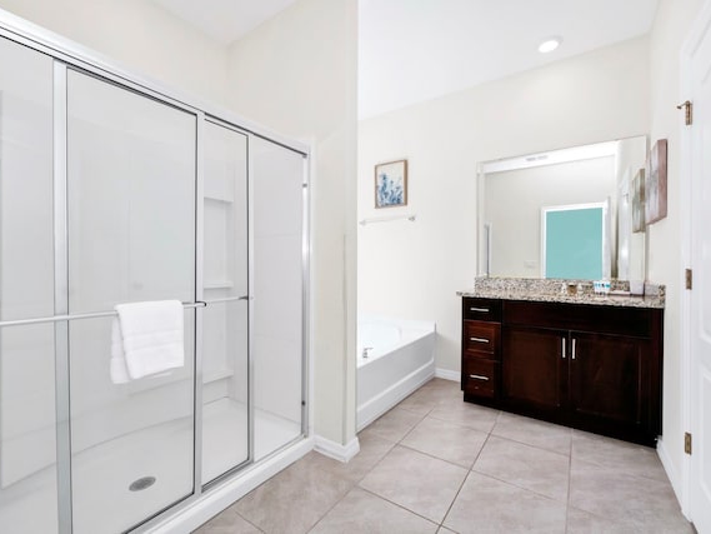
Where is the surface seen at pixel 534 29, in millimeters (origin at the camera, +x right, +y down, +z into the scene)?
(1245, -1650, 2359)

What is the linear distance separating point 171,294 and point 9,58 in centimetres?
99

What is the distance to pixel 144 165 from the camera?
1750mm

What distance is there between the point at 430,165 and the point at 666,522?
9.47ft

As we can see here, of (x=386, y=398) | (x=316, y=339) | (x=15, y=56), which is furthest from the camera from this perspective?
(x=386, y=398)

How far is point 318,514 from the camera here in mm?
1527

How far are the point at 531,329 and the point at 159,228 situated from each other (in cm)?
238

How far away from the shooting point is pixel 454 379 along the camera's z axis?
320 cm

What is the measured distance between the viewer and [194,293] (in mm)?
1571

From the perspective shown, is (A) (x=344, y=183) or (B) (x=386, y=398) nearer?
(A) (x=344, y=183)

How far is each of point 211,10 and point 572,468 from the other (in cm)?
349

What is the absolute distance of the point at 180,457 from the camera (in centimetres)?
164

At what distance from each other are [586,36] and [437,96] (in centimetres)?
122

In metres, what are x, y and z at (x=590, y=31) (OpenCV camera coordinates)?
(1.65, -1.65, 2.37)

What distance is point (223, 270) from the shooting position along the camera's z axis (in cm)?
187

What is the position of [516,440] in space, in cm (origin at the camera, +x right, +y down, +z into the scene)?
(101, 108, 212)

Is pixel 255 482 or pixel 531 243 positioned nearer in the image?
pixel 255 482

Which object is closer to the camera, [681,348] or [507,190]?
[681,348]

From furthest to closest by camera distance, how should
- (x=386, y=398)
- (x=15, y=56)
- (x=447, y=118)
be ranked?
(x=447, y=118)
(x=386, y=398)
(x=15, y=56)

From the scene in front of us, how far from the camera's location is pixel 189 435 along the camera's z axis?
63.9 inches

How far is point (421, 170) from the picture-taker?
3.40m

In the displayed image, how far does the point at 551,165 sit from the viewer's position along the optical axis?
109 inches

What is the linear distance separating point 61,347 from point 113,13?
6.52ft
